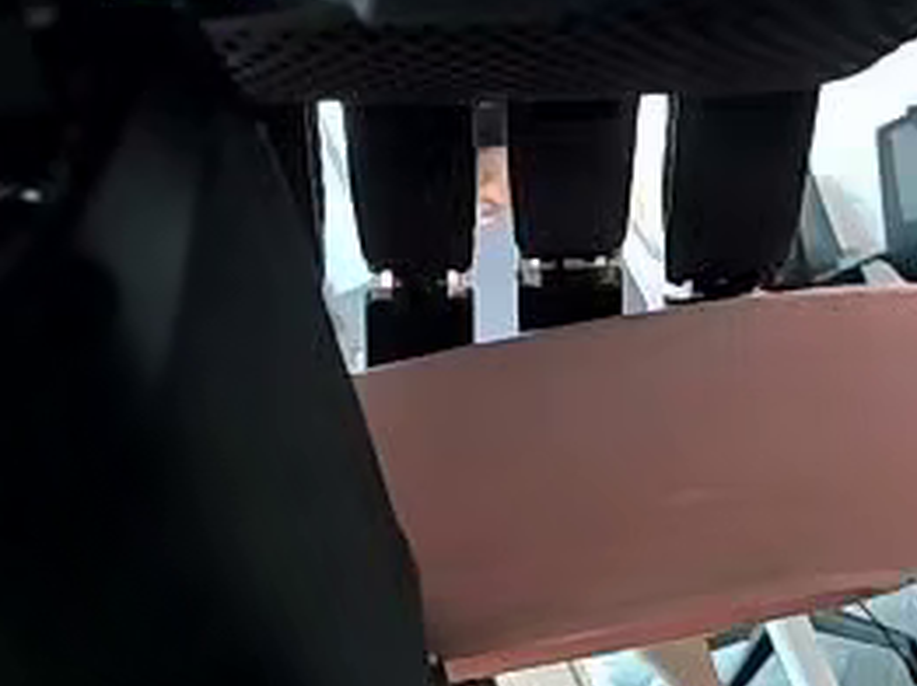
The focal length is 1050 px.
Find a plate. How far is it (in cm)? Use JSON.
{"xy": [761, 460], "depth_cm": 9.6}
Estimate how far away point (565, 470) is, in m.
0.094
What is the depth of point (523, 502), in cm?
9.4
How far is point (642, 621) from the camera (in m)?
0.102
